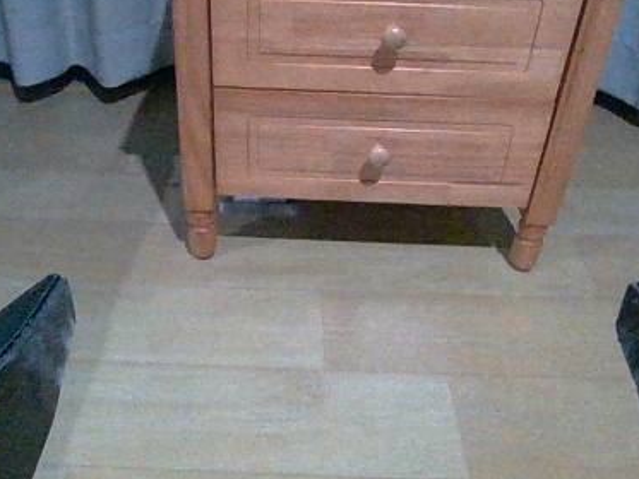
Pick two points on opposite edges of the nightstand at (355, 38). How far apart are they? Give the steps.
Actual span ≈ 42.2 cm
Opposite edges: (175, 33), (606, 46)
Span in the image = √((606 - 175)² + (46 - 33)²) = 431 px
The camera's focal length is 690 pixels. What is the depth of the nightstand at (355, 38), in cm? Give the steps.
Depth = focal length · actual span / span in the image = 690 · 42.2 / 431 = 67.6 cm
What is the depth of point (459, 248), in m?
0.901
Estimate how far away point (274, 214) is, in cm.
96.6
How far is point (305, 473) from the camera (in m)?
0.616
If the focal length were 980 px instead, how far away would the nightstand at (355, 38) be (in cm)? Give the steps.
Depth = focal length · actual span / span in the image = 980 · 42.2 / 431 = 96.0 cm
